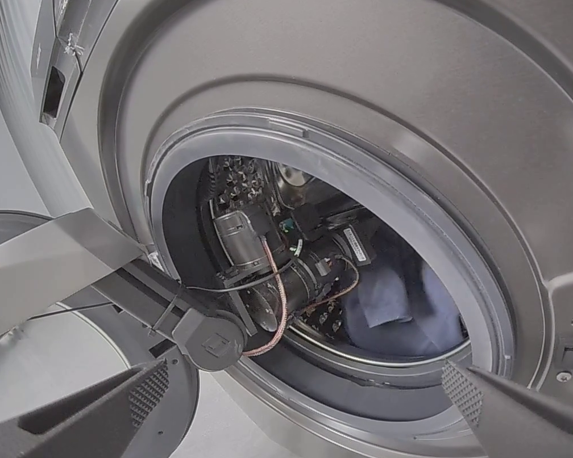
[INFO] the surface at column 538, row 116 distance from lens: 2.8 inches.
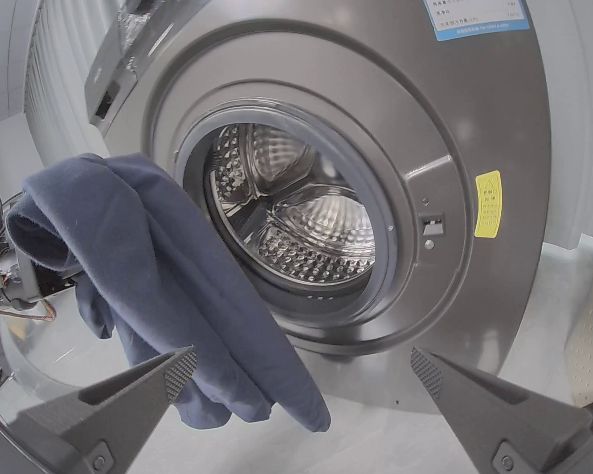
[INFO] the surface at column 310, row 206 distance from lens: 23.4 inches.
